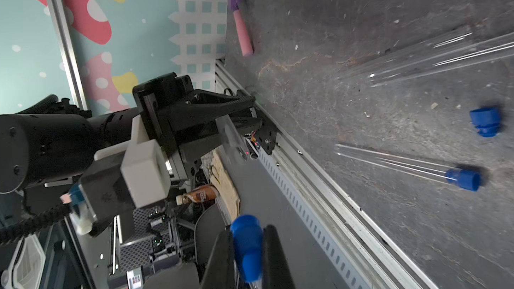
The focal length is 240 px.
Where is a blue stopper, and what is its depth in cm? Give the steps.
Pixel: (245, 251)
Endpoints: (233, 251), (262, 247)
Apparent size = √((262 − 233)² + (251 − 247)²) = 29 px
Real size ≈ 1.0 cm
Distance = focal length × real size ÷ apparent size = 240 × 1.0 ÷ 29 = 8.3 cm
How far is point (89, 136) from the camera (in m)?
0.23
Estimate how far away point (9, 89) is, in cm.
61.7
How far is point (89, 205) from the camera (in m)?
0.15
